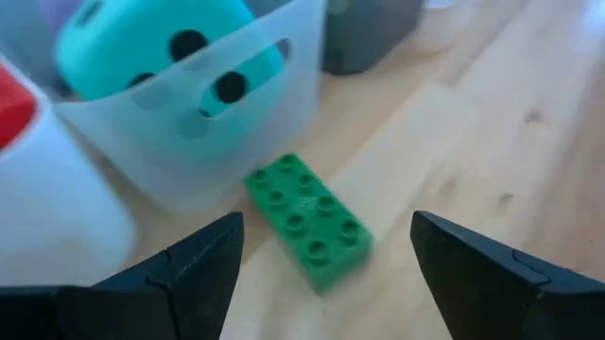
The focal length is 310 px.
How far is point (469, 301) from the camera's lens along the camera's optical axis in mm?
76

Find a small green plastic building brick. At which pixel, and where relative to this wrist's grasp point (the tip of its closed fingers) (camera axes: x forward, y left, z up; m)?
(309,220), offset (0.022, 0.008, -0.001)

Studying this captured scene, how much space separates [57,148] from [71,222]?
0.095 feet

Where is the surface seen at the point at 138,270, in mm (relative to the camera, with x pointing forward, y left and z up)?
(64, 35, -21)

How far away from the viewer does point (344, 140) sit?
0.637ft

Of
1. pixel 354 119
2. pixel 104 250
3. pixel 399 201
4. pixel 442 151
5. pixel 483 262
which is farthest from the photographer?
pixel 354 119

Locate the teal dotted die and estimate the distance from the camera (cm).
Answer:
(162, 47), 12.0 cm

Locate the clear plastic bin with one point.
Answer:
[213, 132]

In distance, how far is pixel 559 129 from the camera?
0.609 ft

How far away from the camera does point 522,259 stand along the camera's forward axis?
0.069 metres

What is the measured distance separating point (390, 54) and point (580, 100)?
13.4cm

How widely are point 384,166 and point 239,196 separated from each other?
0.085 m

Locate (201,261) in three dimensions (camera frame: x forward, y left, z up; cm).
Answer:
(7.1, 2.4, -2.1)

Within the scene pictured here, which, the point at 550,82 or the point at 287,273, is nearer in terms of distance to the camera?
the point at 287,273

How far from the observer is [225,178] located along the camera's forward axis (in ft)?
0.564

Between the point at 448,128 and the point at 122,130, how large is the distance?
0.179 metres

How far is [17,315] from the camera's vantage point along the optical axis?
0.115 feet

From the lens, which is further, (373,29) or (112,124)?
(373,29)

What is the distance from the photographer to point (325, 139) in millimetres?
196

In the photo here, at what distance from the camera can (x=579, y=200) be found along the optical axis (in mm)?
154
